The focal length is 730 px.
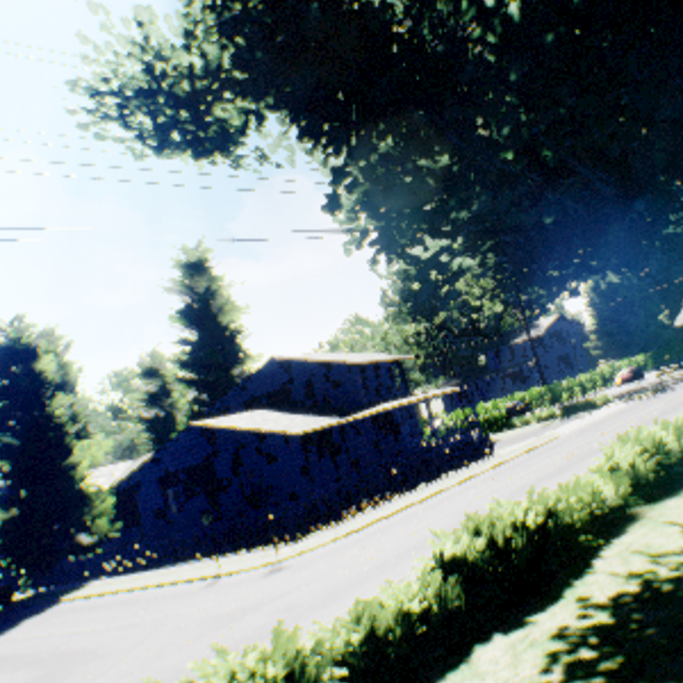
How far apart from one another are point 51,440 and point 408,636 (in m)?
38.2

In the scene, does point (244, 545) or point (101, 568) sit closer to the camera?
point (244, 545)

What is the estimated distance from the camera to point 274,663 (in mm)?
11041

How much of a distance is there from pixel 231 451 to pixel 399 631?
108ft

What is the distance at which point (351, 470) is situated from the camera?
48.2 meters

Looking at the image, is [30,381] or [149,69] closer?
[149,69]

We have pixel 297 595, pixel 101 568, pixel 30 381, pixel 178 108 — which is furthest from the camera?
pixel 30 381

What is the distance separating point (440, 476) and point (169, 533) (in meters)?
16.6

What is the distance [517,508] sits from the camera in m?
14.8

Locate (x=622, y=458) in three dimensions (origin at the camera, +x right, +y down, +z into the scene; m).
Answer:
(7.55, 3.13, 19.01)

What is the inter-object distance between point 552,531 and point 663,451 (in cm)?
647

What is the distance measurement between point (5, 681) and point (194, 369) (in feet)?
167

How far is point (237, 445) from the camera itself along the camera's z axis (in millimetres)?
43631

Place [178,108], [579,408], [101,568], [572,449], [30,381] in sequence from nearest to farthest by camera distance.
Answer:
1. [178,108]
2. [572,449]
3. [101,568]
4. [30,381]
5. [579,408]

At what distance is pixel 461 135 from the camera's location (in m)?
9.86

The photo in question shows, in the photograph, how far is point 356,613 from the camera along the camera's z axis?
1216 cm

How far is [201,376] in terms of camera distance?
244 feet

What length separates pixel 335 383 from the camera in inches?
2051

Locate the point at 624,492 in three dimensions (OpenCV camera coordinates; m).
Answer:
(7.07, 3.75, 17.73)

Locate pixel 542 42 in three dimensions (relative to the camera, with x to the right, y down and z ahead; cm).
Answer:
(262, -393, 888)

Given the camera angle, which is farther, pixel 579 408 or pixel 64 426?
pixel 579 408

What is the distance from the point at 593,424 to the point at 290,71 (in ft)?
118

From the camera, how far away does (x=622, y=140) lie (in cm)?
1074
